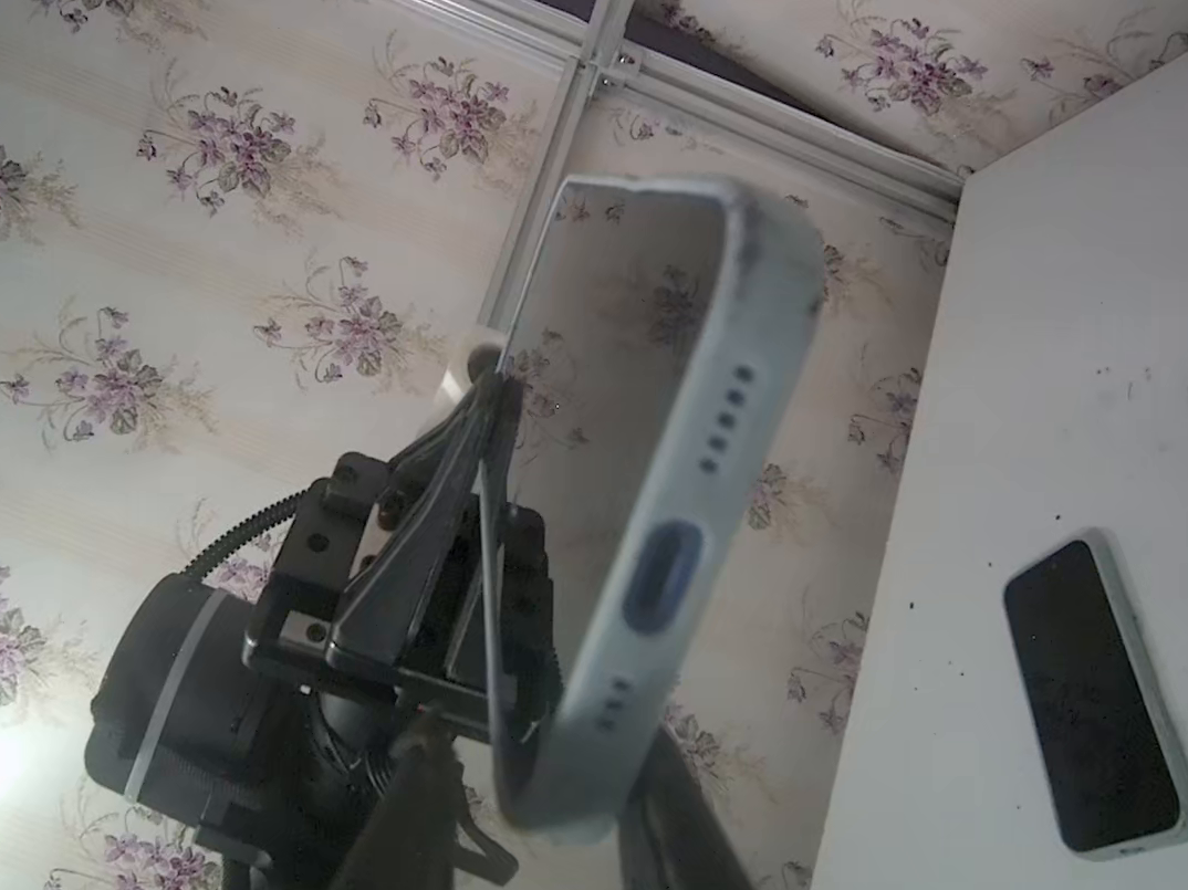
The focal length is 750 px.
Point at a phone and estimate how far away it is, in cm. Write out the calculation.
Position in the image: (1115, 760)
Endpoints: (1032, 715), (1155, 680)
Size in pixels = sqrt((1155 - 1032)^2 + (715 - 680)^2) = 128 px
Physical size: about 6.9 cm
Depth = focal length * physical size / size in pixels = 750 * 6.9 / 128 = 40.4 cm
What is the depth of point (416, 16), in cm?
74.8
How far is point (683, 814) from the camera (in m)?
0.076
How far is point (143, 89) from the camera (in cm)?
70.6
